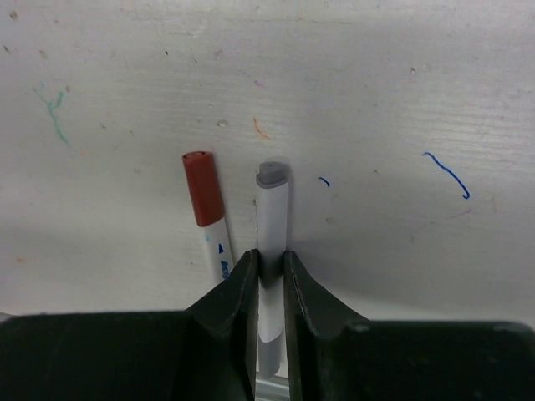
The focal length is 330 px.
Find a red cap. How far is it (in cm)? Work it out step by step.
Location: (199, 166)
Edges: (196, 151), (212, 223)
Span in pixels = sqrt((212 - 196)^2 + (223 - 151)^2) = 74 px
Physical span ≈ 3.3 cm
Distance from the camera = focal length * physical span / span in pixels = 330 * 3.3 / 74 = 14.7 cm
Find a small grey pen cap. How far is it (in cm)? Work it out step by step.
Location: (273, 175)
Edges: (257, 175), (288, 175)
Span in pixels = 288 - 257 = 31 px
Physical span ≈ 1.3 cm
Distance from the camera = focal length * physical span / span in pixels = 330 * 1.3 / 31 = 13.8 cm
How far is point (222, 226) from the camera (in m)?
0.149
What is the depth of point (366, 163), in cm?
12.2
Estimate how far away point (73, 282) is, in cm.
19.7
